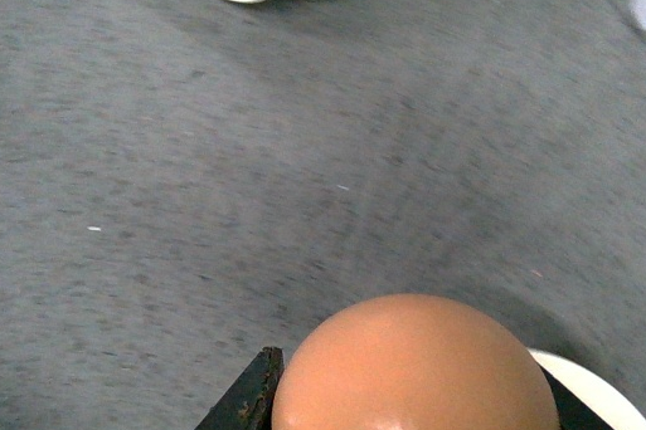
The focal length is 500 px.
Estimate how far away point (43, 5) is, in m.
0.266
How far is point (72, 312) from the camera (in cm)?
21.7
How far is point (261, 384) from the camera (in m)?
0.085
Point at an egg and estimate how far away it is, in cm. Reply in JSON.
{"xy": [416, 424], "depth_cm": 6.6}
